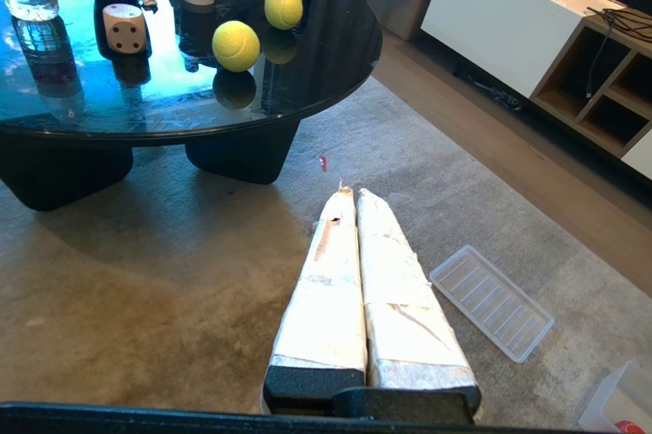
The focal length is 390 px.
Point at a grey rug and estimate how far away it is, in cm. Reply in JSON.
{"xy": [111, 297], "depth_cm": 75.6}
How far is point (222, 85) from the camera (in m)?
0.54
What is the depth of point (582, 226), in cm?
120.5
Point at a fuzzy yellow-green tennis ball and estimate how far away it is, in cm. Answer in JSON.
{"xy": [235, 38], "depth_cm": 52.3}
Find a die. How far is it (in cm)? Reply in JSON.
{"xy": [130, 41], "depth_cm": 52.9}
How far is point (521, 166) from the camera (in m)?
1.36
